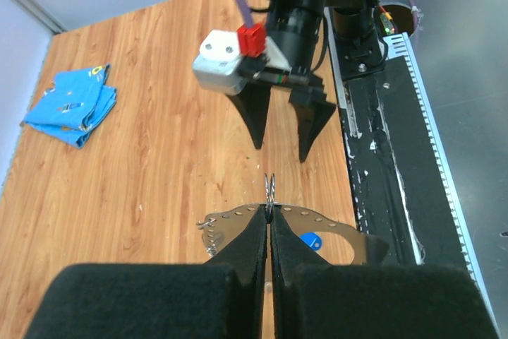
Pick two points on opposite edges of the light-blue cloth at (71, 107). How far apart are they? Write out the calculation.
True size: about 18.8 cm
Endpoints: (51, 135), (102, 66)
Apparent size = sqrt((102 - 51)^2 + (135 - 66)^2) = 86 px
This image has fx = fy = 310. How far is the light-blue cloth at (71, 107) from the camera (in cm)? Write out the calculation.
Distance = focal length * true size / apparent size = 310 * 18.8 / 86 = 67.8 cm
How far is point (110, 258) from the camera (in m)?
0.504
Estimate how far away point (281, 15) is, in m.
0.292
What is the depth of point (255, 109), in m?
0.360
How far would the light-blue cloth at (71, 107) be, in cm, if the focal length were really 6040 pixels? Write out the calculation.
Distance = focal length * true size / apparent size = 6040 * 18.8 / 86 = 1320.4 cm
